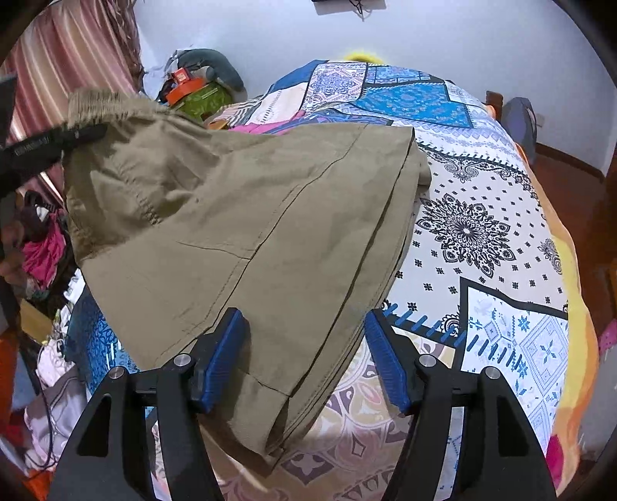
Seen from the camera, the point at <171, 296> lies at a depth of 122 millimetres.
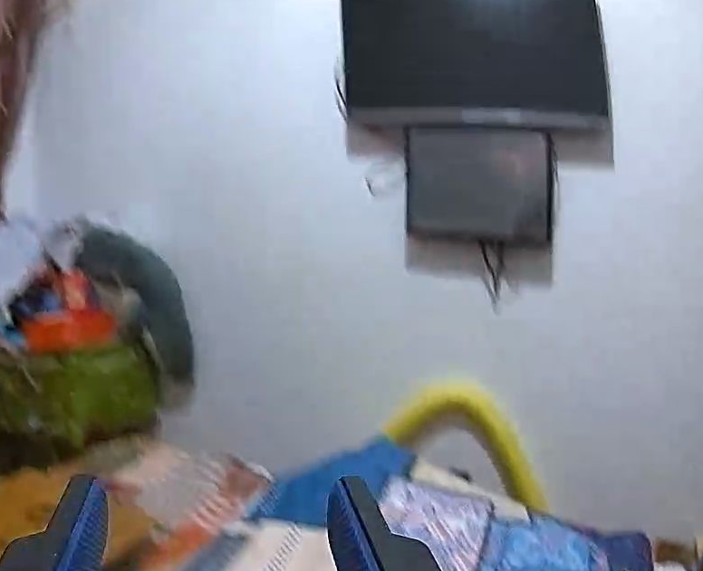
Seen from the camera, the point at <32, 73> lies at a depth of 1903 millimetres.
